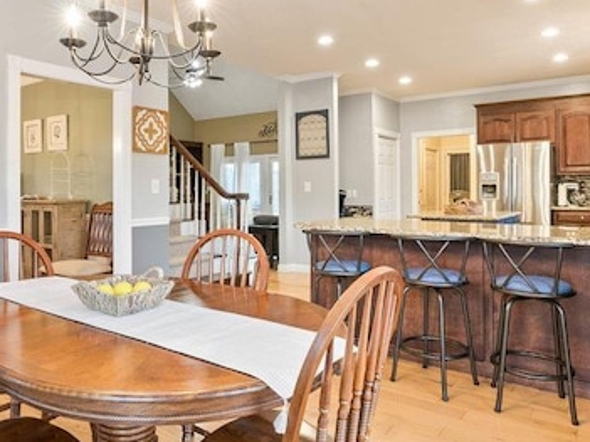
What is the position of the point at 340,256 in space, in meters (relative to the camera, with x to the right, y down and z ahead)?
(0.31, 0.25, 3.93)

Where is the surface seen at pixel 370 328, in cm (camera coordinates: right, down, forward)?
(17, 25, 125)

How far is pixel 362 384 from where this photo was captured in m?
1.23

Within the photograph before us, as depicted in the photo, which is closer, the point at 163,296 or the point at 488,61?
the point at 163,296

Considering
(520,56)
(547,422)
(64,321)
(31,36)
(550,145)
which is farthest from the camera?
(550,145)

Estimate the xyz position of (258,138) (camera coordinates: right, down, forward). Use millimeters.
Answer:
(-662, -1413, 8752)

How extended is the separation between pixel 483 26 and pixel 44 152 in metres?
5.11

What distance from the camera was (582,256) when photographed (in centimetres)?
315

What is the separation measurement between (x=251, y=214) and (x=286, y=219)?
5.45 ft

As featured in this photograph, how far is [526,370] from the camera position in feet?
10.8

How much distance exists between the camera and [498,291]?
2.97m

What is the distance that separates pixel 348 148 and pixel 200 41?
232 inches

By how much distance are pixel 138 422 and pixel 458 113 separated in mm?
7517

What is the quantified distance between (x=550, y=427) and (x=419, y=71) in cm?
465

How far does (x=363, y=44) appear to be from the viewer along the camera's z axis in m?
5.21

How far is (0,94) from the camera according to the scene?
10.2ft

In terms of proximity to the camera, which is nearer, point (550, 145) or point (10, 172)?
point (10, 172)

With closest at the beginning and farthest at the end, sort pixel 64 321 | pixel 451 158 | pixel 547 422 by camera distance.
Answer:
pixel 64 321
pixel 547 422
pixel 451 158

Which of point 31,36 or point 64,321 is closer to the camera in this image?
point 64,321

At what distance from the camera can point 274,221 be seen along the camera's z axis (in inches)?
313

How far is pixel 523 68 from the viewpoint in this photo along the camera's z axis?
635 cm

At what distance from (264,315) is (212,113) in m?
7.85

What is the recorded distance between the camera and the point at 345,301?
43.1 inches
